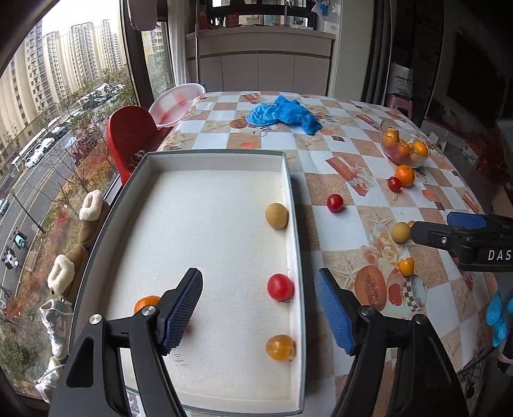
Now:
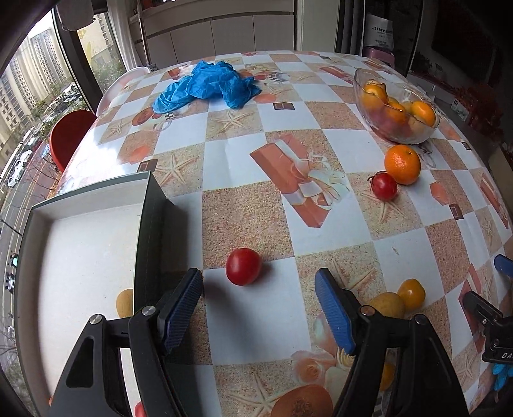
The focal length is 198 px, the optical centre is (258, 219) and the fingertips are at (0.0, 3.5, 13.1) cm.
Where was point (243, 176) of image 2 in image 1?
[324, 169]
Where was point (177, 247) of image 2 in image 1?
[295, 194]
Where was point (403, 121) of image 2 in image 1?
[407, 153]
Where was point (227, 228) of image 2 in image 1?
[321, 190]
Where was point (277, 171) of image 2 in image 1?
[341, 170]
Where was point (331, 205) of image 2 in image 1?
[368, 189]
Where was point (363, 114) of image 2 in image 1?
[384, 148]
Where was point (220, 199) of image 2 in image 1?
[314, 177]
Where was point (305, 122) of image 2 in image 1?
[351, 149]
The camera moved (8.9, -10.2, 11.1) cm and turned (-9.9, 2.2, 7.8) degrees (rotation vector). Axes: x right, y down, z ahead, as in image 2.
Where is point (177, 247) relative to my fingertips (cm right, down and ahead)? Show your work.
In image 1: (295, 194)
Lens distortion: small
Corrected for the turn = (295, 194) rotated by (9.9, -2.2, -7.8) degrees = (282, 154)
Disparity in x = 282 - 177 = 105 px
Pixels from centre = 282 - 258 = 24 px
Depth = (focal length * move right - pixels from centre * move ahead) / disparity = (198 * 8.9 - 24 * 11.1) / 105 = (1762.2 - 266.4) / 105 = 1495.8 / 105 = 14.2 cm
Right of the camera ≈ -6.2 cm
Down from the camera ≈ 2.1 cm
From the fingertips = (right, down, depth) - fingertips = (-6.2, 2.1, 14.2) - (0.0, 3.5, 13.1) = (-6.2, -1.4, 1.1) cm
Would closing now pinch that exact spot? no
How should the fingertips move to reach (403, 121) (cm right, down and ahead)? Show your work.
In image 1: (407, 153)
Lens distortion: too large to triangulate
Depth by eye ≈ 14.6 cm
Right of the camera ≈ 15.1 cm
Down from the camera ≈ -10.3 cm
From the fingertips = (right, down, depth) - fingertips = (15.1, -10.3, 14.6) - (0.0, 3.5, 13.1) = (15.1, -13.8, 1.5) cm
Would closing now pinch that exact spot? no
